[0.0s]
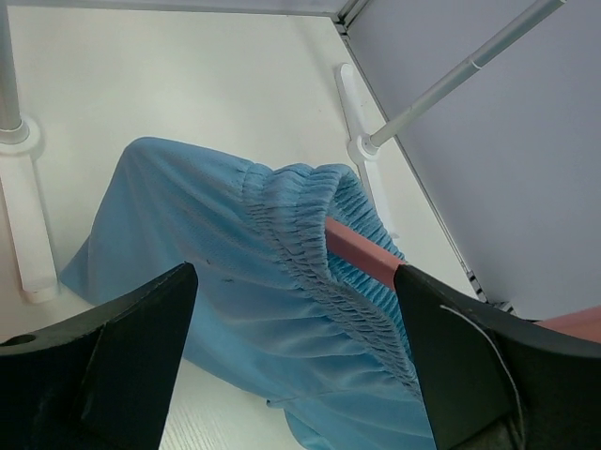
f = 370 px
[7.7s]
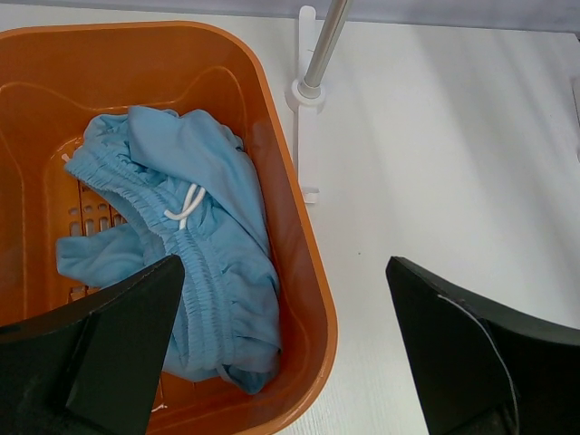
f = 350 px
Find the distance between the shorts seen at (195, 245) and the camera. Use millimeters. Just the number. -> 350
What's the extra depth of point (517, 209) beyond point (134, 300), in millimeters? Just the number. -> 446
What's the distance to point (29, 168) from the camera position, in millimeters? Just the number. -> 389
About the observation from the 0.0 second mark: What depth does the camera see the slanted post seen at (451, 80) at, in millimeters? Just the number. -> 499
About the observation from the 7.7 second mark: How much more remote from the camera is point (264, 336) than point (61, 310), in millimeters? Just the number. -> 247
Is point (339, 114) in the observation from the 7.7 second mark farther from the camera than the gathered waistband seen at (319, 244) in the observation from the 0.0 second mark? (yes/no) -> yes
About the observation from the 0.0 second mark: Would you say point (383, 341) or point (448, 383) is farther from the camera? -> point (383, 341)
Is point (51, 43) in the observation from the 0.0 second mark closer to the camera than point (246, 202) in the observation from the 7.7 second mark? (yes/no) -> no
